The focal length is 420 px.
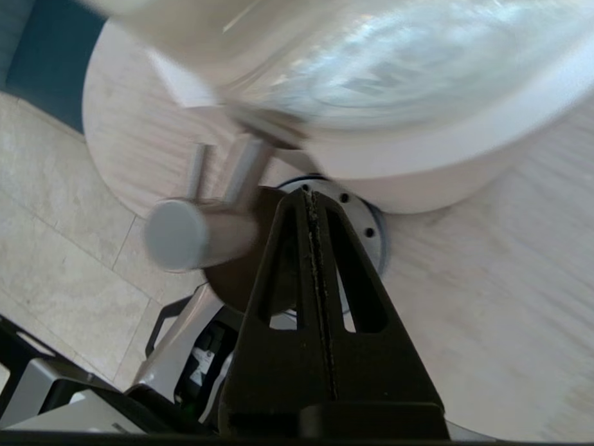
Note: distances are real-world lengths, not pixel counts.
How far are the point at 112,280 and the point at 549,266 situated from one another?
1.349 m

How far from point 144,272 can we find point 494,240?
1199 mm

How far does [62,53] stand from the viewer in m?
0.934

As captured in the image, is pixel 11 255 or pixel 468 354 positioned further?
pixel 11 255

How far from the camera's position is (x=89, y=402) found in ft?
1.648

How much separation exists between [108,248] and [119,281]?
0.123 metres

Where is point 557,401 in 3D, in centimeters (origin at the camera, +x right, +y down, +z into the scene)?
(20.3, 14.0, 33.6)

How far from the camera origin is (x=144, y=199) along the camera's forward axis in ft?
1.508

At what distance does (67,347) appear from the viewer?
1449 millimetres

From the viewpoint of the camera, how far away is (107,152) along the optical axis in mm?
480

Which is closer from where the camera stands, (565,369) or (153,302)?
(565,369)

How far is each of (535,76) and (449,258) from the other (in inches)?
10.14

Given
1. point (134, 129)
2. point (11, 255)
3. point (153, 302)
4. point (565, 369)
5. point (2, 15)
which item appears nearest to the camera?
point (565, 369)

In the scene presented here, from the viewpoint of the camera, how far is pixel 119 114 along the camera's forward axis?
47.8cm

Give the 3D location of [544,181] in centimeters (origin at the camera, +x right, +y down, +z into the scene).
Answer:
(19.8, -3.3, 34.4)

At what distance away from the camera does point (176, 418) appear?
594mm

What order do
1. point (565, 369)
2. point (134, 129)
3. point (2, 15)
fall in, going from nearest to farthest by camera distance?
point (565, 369) < point (134, 129) < point (2, 15)

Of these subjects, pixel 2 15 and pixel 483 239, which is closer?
pixel 483 239

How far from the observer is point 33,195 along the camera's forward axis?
4.991 ft

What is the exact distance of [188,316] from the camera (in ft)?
3.325

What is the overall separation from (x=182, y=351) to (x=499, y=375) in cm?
83.4

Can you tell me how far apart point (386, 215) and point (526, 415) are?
19.5 cm

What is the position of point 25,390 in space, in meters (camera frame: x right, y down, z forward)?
(-0.366, 0.226, 0.529)
